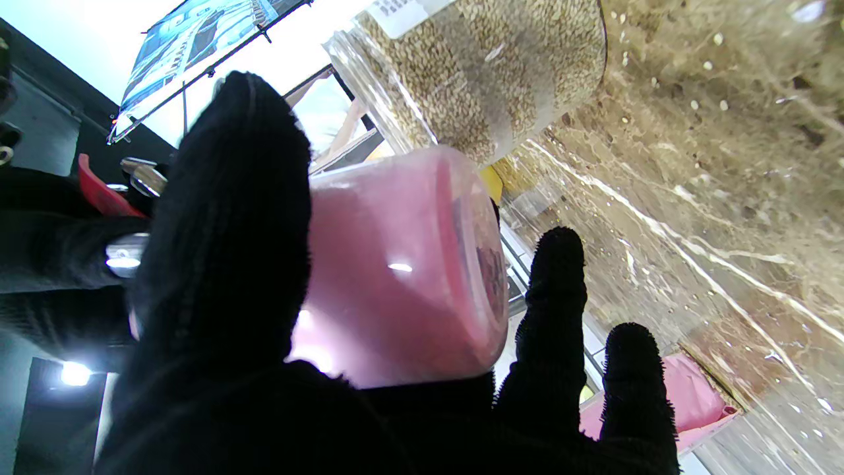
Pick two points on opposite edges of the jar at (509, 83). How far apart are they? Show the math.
True span ≈ 10.2 cm
Opposite edges: (347, 83), (599, 83)
Span in pixels = 599 - 347 = 252 px
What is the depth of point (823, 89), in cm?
8.0
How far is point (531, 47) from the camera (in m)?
0.126
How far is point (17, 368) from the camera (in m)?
1.760
